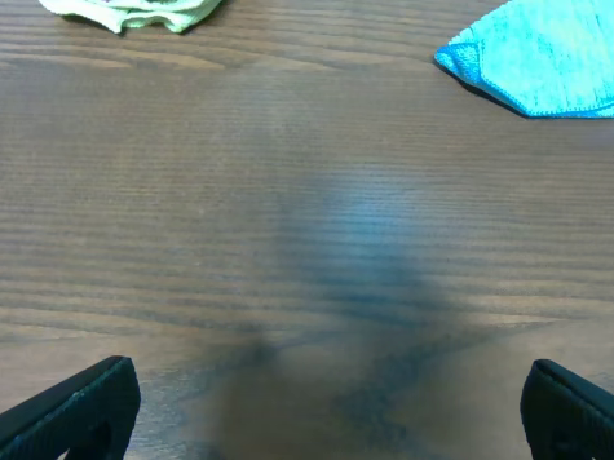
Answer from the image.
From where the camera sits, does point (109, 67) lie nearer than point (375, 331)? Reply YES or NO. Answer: NO
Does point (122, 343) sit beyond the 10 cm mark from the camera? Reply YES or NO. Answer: YES
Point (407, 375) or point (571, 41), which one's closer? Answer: point (407, 375)
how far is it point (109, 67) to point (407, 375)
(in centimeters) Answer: 26.4
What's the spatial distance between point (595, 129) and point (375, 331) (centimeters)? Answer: 20.2
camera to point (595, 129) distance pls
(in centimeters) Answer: 26.1
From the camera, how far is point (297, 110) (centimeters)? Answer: 26.5
